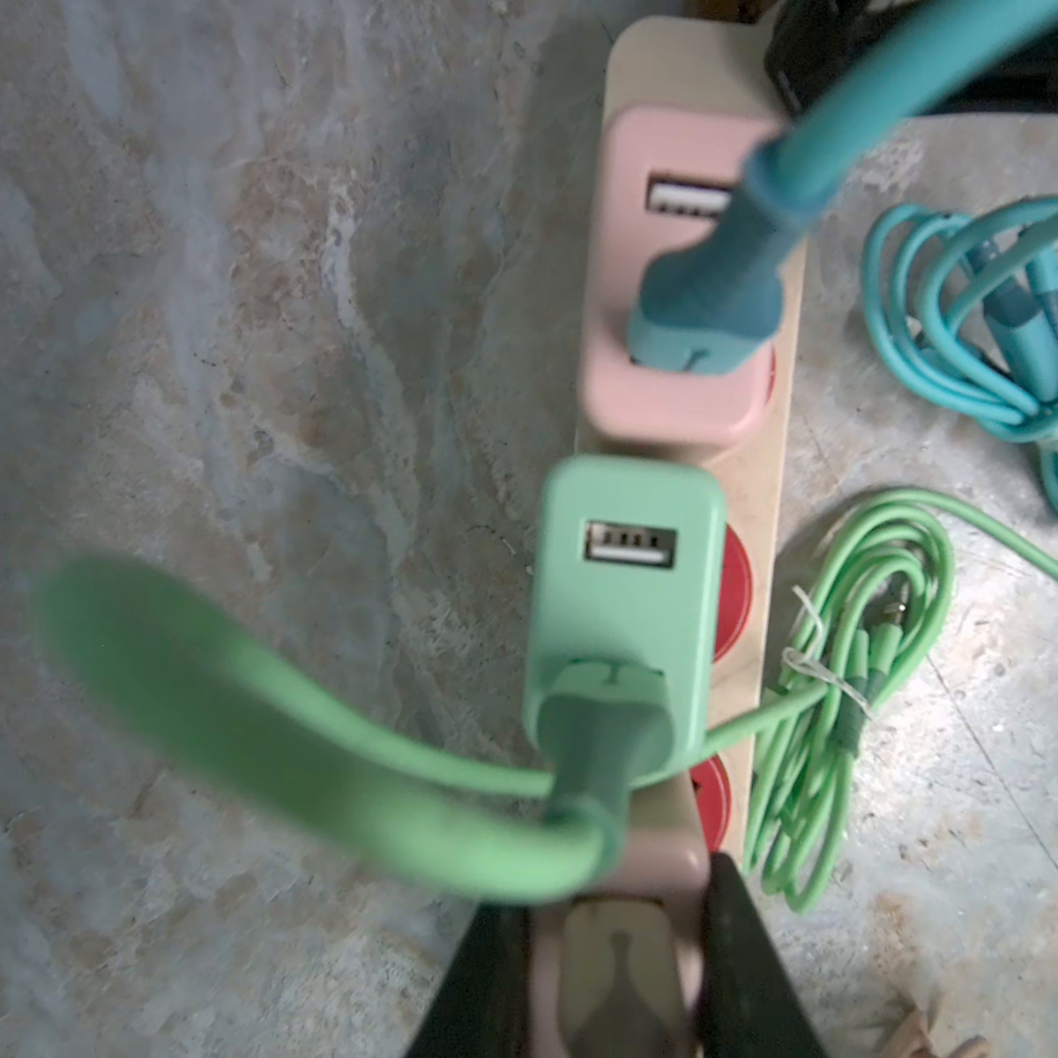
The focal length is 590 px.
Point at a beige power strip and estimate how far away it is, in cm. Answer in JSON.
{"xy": [685, 63], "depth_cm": 12.4}
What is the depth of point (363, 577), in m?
0.165
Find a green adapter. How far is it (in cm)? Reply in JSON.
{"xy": [632, 516], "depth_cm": 8.5}
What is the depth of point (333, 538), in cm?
16.4
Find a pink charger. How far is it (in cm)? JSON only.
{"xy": [673, 156], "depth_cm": 9.1}
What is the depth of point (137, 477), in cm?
16.2
